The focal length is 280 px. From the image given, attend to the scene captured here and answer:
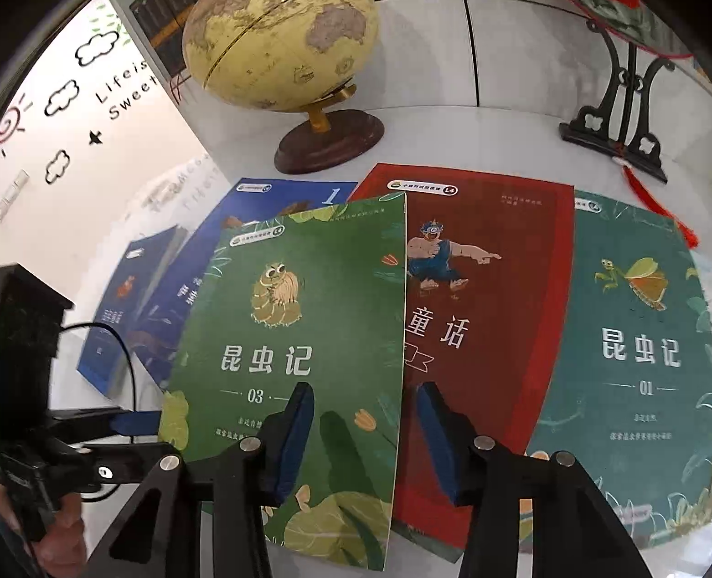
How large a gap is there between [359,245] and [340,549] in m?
0.171

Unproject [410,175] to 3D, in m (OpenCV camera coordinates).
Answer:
(0.043, -0.092, 0.211)

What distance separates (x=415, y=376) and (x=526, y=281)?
78 mm

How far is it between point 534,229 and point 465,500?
0.151 metres

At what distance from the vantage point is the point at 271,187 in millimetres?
266

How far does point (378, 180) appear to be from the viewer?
220 mm

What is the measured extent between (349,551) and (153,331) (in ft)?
0.785

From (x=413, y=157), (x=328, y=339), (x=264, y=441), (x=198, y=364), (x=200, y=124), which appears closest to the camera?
(x=264, y=441)

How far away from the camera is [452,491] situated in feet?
0.194

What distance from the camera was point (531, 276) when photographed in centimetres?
13.1

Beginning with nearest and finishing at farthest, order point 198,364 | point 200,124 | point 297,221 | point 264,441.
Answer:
point 264,441 → point 198,364 → point 297,221 → point 200,124

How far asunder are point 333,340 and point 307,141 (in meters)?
0.252

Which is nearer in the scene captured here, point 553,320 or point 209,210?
point 553,320

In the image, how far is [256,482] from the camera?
6.1 centimetres

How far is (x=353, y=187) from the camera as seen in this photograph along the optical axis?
22.3cm

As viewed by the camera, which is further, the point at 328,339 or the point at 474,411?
the point at 328,339

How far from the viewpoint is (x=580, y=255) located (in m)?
0.127

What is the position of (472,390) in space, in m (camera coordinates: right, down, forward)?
(0.052, 0.045, 0.113)

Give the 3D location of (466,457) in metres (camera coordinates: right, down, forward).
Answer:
(0.032, 0.048, 0.067)

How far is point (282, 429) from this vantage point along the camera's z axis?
0.270 feet

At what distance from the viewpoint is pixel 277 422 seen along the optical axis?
8.6 centimetres

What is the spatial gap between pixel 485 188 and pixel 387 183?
0.077 meters
